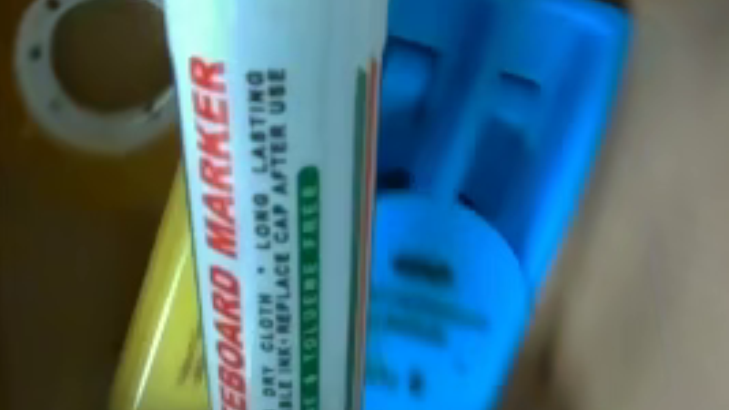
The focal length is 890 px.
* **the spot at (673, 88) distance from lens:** 168 millimeters
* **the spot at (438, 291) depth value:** 177 millimeters
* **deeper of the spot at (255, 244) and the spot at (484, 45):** The spot at (484, 45)
